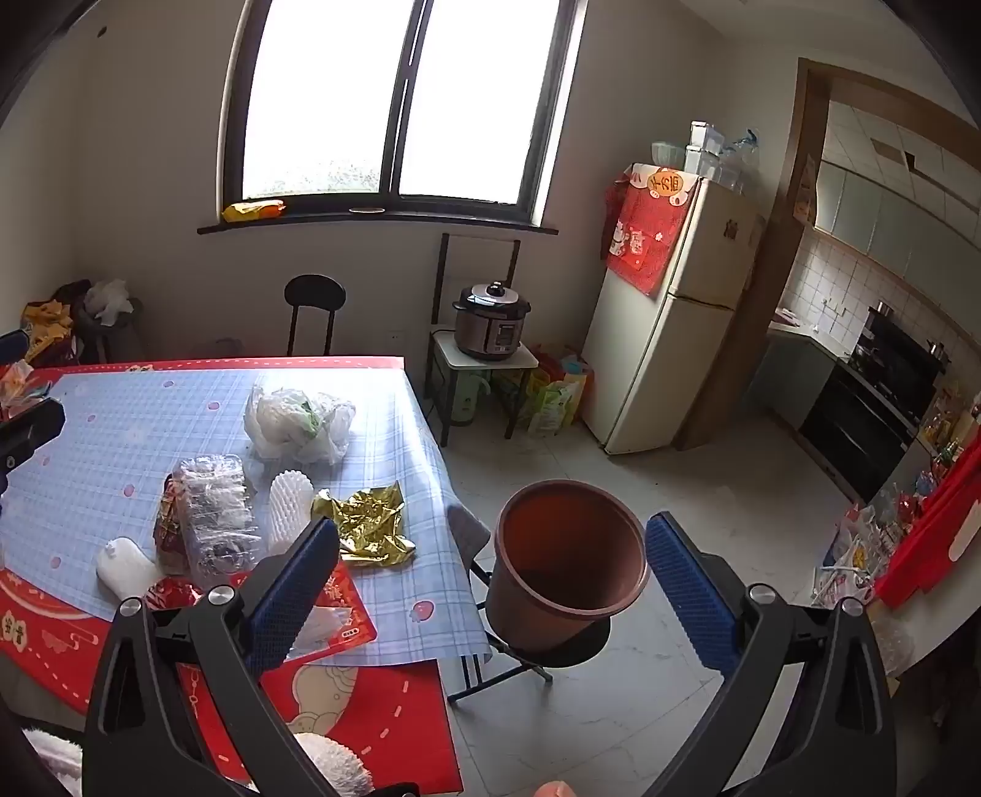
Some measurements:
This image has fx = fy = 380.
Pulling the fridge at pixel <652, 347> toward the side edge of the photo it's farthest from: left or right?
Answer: left
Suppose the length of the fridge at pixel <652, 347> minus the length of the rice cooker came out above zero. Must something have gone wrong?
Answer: no
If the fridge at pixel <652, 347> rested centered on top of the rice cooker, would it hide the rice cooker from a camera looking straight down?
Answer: yes
